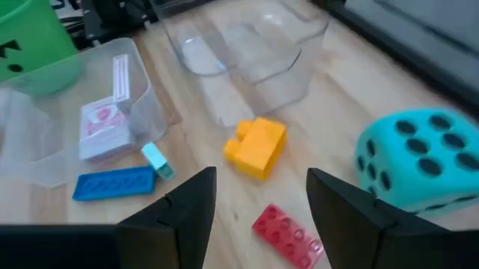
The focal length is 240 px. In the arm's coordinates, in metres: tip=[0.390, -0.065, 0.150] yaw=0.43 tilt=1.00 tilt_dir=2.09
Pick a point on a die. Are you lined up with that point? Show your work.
Die: pixel (408, 160)
Where the gripper would land if lowered straight down: (271, 247)
Offset right in the image ≈ 0.113 m
Offset up in the image ≈ 0.048 m
Image right, in the arm's axes = (cos(yaw), sin(yaw)) = (cos(0.43), sin(0.43)) = (0.909, 0.417)
Image up, in the arm's axes = (-sin(yaw), cos(yaw)) = (-0.417, 0.909)
Move = offset right * image right + offset up * image up = 0.113 * (0.909, 0.417) + 0.048 * (-0.417, 0.909) = (0.083, 0.091) m
New position = tip + move = (0.390, -0.065) + (0.083, 0.091) = (0.473, 0.026) m
Distance to move = sqrt(0.083^2 + 0.091^2) = 0.123 m
Lined up (within 0.02 m)? 0.123 >= 0.02, so no
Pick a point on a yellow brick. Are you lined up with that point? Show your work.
Yellow brick: pixel (256, 146)
Where the gripper would land if lowered straight down: (271, 247)
Offset right in the image ≈ -0.009 m
Offset up in the image ≈ 0.104 m
Image right, in the arm's axes = (cos(yaw), sin(yaw)) = (cos(0.43), sin(0.43)) = (0.909, 0.417)
Image up, in the arm's axes = (-sin(yaw), cos(yaw)) = (-0.417, 0.909)
Move = offset right * image right + offset up * image up = -0.009 * (0.909, 0.417) + 0.104 * (-0.417, 0.909) = (-0.052, 0.091) m
New position = tip + move = (0.390, -0.065) + (-0.052, 0.091) = (0.338, 0.026) m
Distance to move = sqrt((-0.052)^2 + 0.091^2) = 0.105 m
Lined up (within 0.02 m)? 0.105 >= 0.02, so no
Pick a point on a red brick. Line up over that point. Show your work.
Red brick: pixel (288, 233)
Where the gripper would land if lowered straight down: (271, 247)
Offset right in the image ≈ 0.017 m
Offset up in the image ≈ 0.010 m
Image right, in the arm's axes = (cos(yaw), sin(yaw)) = (cos(0.43), sin(0.43)) = (0.909, 0.417)
Image up, in the arm's axes = (-sin(yaw), cos(yaw)) = (-0.417, 0.909)
Move = offset right * image right + offset up * image up = 0.017 * (0.909, 0.417) + 0.010 * (-0.417, 0.909) = (0.011, 0.016) m
New position = tip + move = (0.390, -0.065) + (0.011, 0.016) = (0.401, -0.049) m
Distance to move = sqrt(0.011^2 + 0.016^2) = 0.019 m
Lined up before moving (within 0.02 m)? 0.019 < 0.02, so yes
